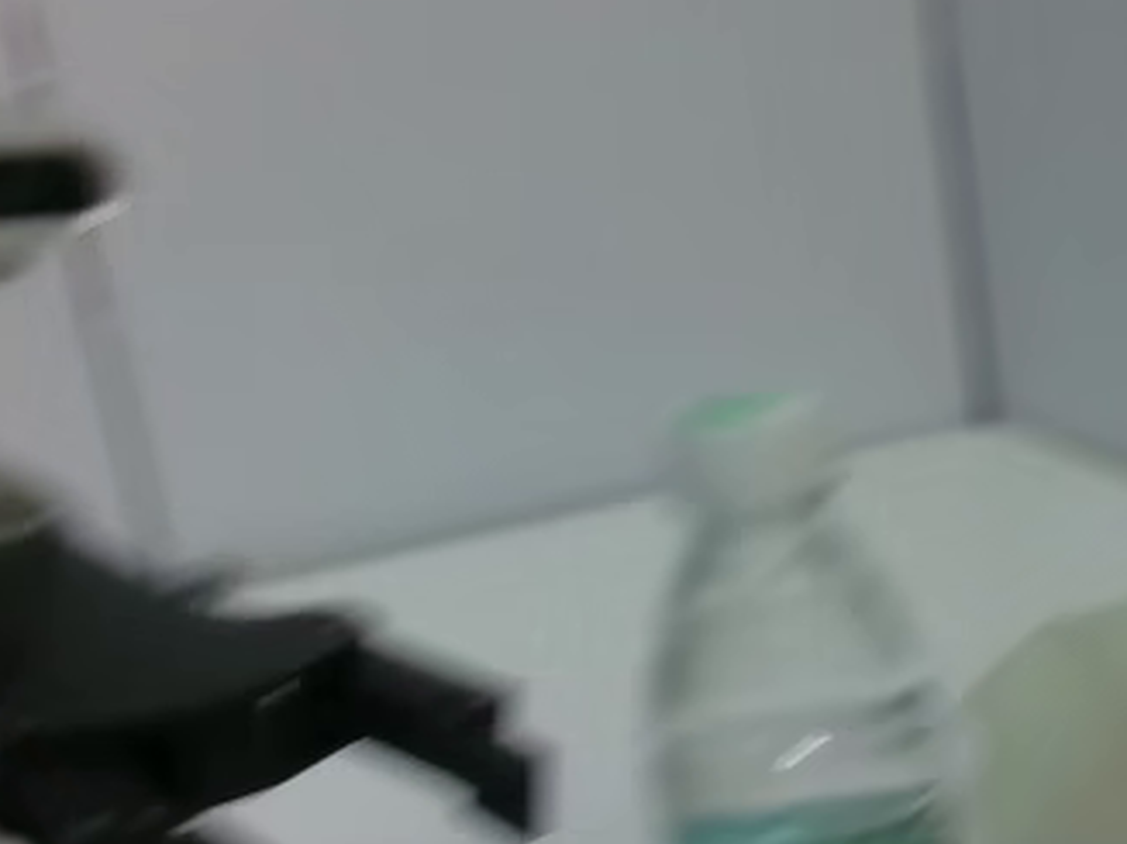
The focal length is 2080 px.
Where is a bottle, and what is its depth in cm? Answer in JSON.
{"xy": [811, 831], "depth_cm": 40.7}
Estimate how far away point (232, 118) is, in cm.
88.0
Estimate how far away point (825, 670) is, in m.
0.409
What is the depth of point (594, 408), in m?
0.972
